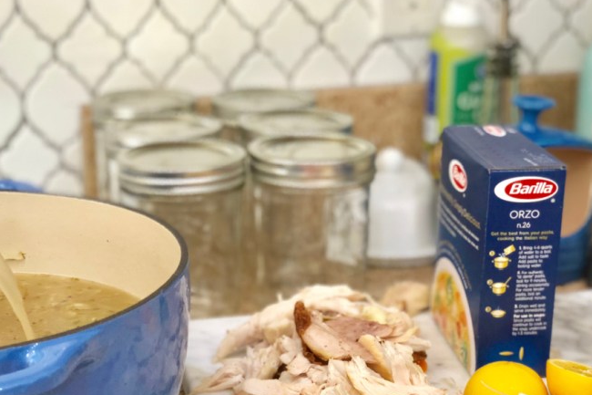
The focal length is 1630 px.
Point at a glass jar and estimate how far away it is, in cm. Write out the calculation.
Location: (194, 211)
Edge pixels: (167, 143), (238, 311)
Size in pixels = sqrt((238 - 167)**2 + (311 - 143)**2) = 182 px
Actual size ~ 15.3 cm
Depth = focal length * actual size / size in pixels = 1630 * 15.3 / 182 = 137.0 cm
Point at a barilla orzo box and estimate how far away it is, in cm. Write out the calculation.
Location: (497, 245)
Edge pixels: (497, 127), (497, 358)
Size in pixels = 358 - 127 = 231 px
Actual size ~ 15.3 cm
Depth = focal length * actual size / size in pixels = 1630 * 15.3 / 231 = 108.0 cm
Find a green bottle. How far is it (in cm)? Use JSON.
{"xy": [454, 75], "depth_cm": 151.3}
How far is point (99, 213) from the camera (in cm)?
104.1
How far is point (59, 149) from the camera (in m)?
1.520
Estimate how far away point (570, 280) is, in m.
1.394
